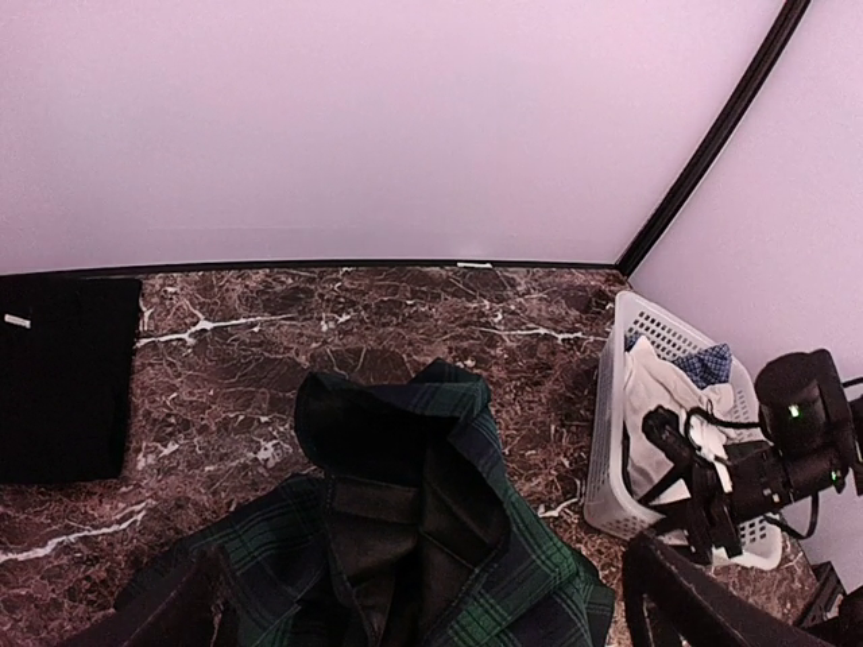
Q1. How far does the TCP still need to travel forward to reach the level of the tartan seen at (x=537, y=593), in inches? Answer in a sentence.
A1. Measured along the approach axis, the fingertips are short of the tartan seen at (x=537, y=593) by 4.6 inches.

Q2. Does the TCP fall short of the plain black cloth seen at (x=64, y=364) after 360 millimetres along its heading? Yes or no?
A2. No

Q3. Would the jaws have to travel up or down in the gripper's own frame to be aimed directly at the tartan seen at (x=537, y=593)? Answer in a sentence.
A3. In gripper coordinates, the vertical direction toward the tartan seen at (x=537, y=593) is down.

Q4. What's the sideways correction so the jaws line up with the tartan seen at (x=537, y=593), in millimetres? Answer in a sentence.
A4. The lateral offset of the tartan seen at (x=537, y=593) from the gripper fingertips is 79 millimetres to the right.

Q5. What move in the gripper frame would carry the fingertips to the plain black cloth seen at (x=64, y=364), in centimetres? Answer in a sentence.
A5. In the end effector's own frame, reaching the plain black cloth seen at (x=64, y=364) takes a move of 34.0 centimetres to the left, 8.8 centimetres down and 23.7 centimetres forward.

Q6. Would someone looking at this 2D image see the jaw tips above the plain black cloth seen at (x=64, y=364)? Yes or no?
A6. No.

